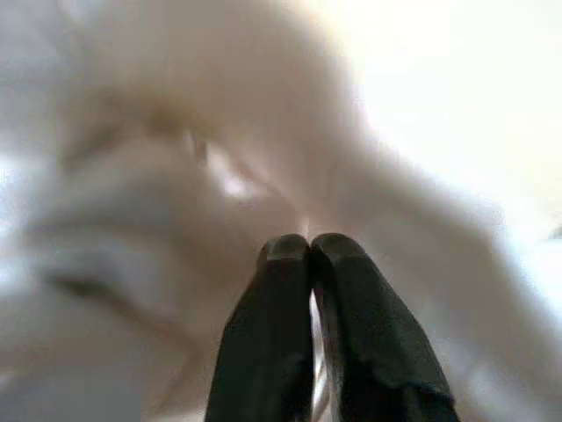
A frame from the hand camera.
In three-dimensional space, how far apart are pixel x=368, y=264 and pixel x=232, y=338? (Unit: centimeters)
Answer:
3.1 cm
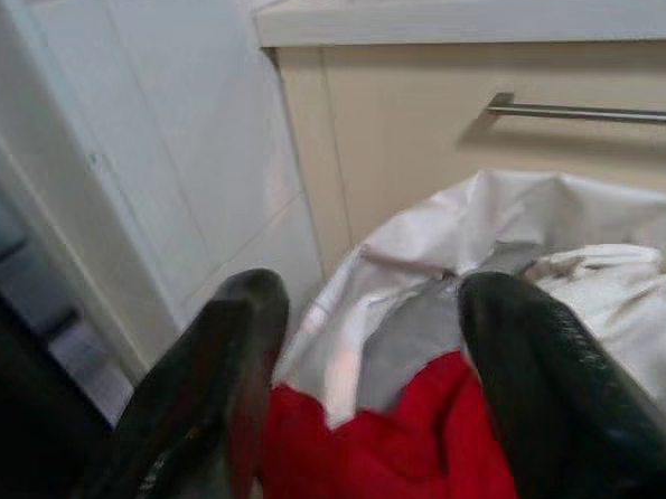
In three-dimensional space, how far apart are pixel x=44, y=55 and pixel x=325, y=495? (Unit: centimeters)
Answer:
32.6 cm
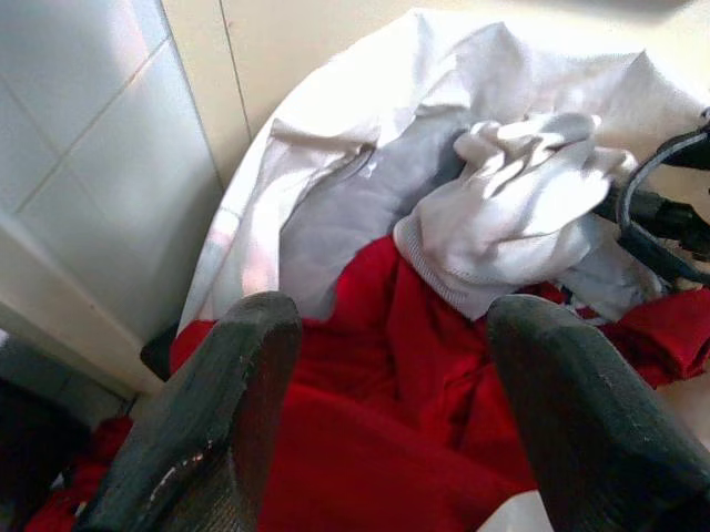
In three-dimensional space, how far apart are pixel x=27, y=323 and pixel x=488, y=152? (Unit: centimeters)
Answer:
52.9 cm
